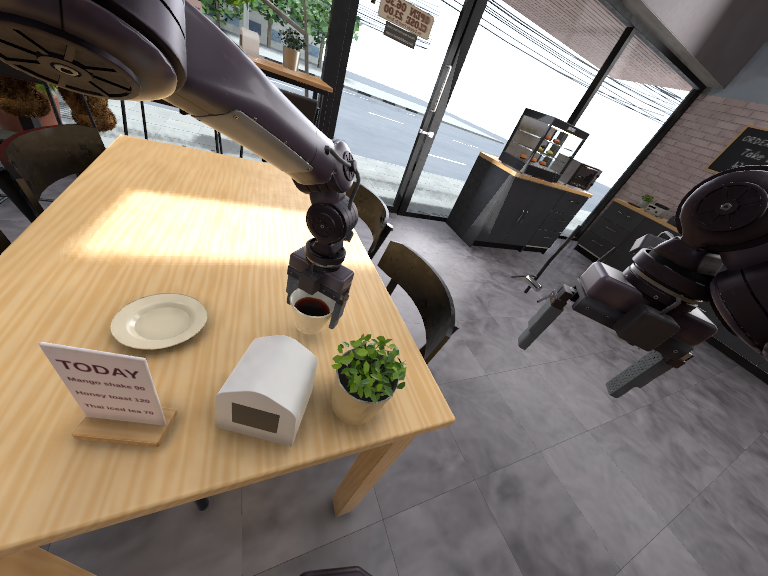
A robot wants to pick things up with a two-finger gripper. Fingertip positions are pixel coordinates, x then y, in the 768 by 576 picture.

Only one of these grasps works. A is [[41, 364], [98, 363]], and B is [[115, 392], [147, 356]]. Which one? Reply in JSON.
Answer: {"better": "B", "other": "finger_hits_object"}

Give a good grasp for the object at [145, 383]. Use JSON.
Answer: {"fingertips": [[49, 382], [89, 347]]}

